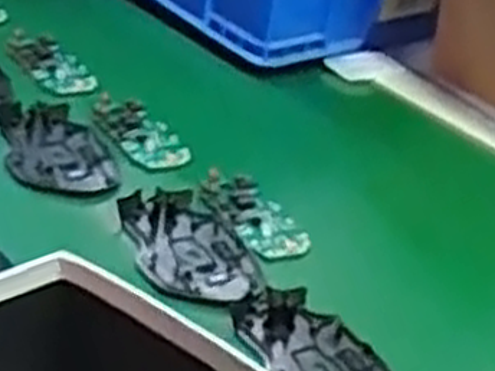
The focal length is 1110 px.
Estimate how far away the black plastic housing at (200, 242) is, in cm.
69.7
